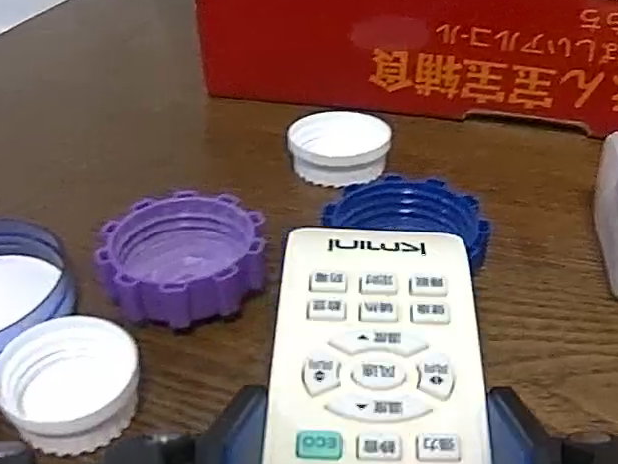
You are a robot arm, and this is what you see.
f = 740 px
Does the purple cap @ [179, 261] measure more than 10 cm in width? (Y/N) N.
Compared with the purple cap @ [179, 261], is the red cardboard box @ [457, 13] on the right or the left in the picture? Right.
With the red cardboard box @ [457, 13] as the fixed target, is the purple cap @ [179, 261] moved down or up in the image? Up.
